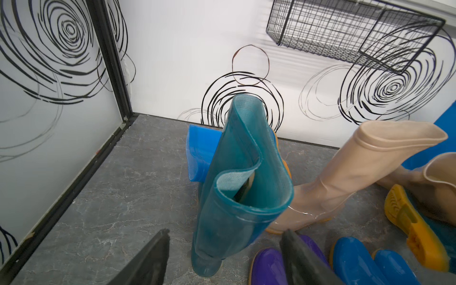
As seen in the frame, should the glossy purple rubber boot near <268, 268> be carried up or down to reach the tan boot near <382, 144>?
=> up
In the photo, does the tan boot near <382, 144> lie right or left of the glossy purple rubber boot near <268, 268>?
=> right
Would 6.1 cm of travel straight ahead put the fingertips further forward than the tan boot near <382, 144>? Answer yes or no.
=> No.
